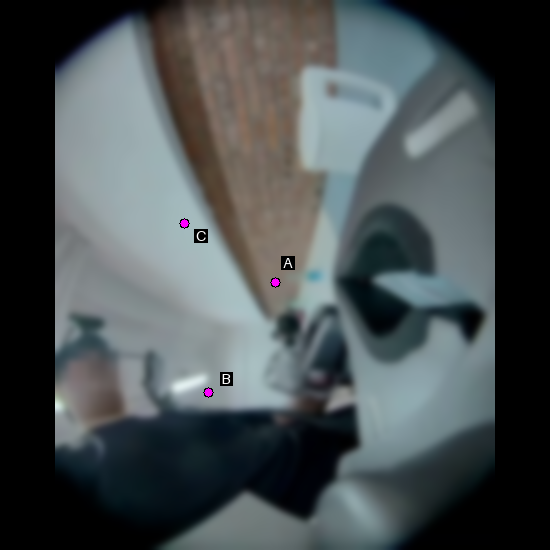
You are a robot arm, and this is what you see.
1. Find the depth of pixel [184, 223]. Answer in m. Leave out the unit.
0.65
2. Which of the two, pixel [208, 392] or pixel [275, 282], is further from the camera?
pixel [208, 392]
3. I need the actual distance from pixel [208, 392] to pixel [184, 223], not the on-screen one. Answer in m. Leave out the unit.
4.27
